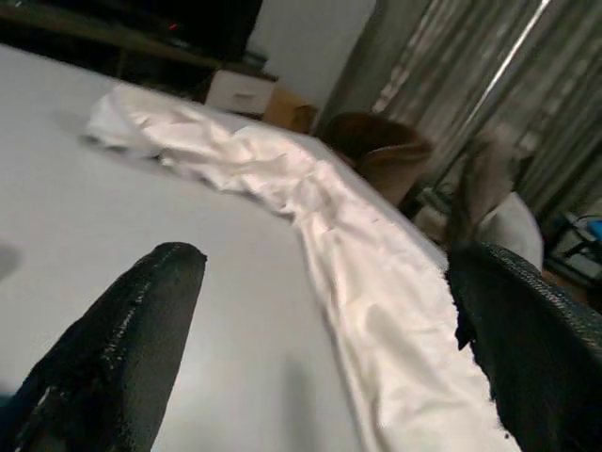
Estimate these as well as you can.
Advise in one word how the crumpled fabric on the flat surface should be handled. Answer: Gently
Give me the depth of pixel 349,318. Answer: 30.4 centimeters
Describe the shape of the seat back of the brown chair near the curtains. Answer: The brown chair has a rounded, curved back.
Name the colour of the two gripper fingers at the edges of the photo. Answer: Black
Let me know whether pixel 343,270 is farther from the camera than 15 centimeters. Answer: Yes
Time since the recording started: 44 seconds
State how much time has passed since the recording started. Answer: 44 seconds have passed since the recording started.
